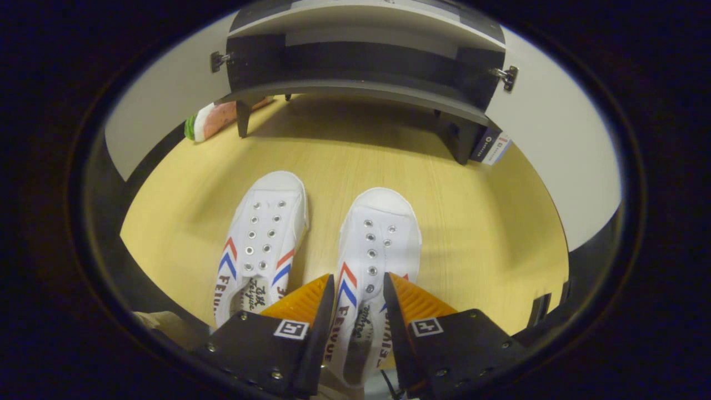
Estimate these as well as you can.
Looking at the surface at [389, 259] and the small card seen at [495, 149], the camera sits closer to the surface at [389, 259].
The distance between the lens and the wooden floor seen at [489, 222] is 232 millimetres.
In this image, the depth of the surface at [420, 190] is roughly 257 millimetres.
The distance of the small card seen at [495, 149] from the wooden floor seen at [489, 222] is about 201 millimetres.
